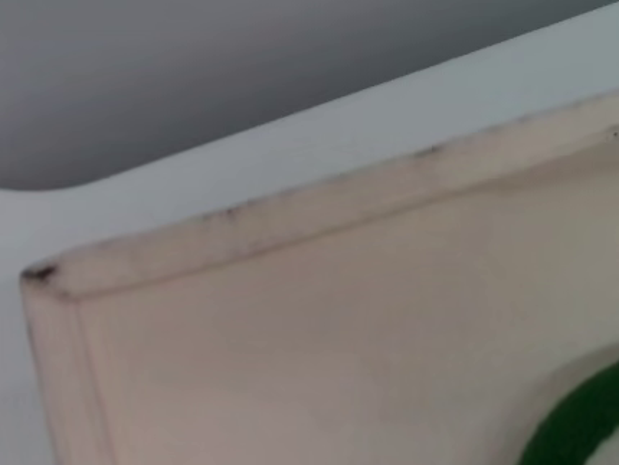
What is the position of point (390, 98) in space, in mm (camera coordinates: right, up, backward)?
(29, 47, -308)

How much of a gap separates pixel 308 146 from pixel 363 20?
0.187ft

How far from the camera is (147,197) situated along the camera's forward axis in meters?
0.299

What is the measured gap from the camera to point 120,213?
0.297 meters

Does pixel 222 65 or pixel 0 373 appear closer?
pixel 0 373

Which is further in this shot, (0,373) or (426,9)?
(426,9)

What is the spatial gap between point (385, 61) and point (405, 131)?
56 mm

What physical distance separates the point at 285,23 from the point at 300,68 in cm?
2.4

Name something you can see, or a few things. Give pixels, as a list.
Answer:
- handbag [313,347]

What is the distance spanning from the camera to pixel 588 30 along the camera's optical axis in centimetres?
31.8

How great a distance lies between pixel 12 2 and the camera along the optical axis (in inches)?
10.23

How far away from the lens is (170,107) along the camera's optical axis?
0.317 metres

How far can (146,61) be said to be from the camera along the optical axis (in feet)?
0.974

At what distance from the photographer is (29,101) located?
0.289 metres

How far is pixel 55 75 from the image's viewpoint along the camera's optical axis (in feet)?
0.936

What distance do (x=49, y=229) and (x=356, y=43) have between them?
132 mm

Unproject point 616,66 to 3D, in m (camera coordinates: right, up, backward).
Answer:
(0.110, 0.059, -0.311)
